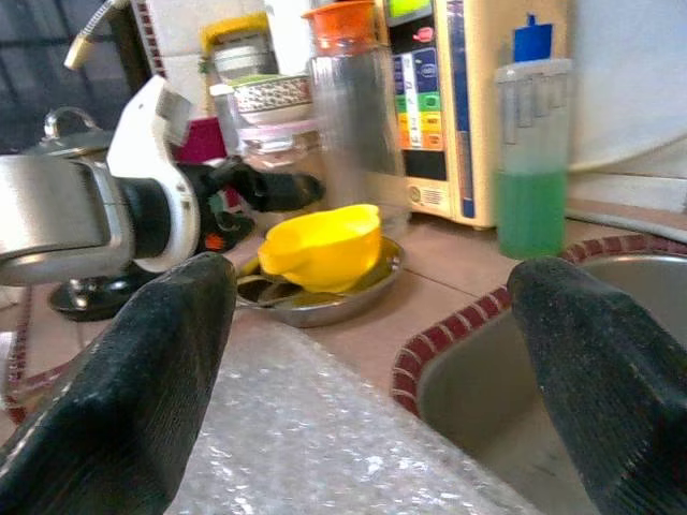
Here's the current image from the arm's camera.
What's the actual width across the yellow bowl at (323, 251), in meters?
roughly 0.104 m
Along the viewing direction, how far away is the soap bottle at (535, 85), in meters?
Its depth is about 0.336 m.
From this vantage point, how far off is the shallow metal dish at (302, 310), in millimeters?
330 mm, roughly.
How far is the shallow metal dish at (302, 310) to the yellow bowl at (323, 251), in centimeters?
About 5.2 cm.
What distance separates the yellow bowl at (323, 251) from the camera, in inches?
It's roughly 13.8 in from the lens.
